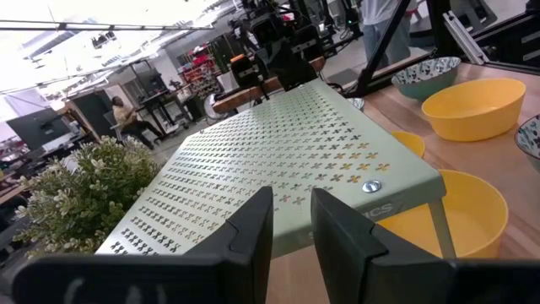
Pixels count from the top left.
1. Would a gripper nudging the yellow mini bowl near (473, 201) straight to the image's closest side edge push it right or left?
Right
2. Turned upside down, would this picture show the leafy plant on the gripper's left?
No
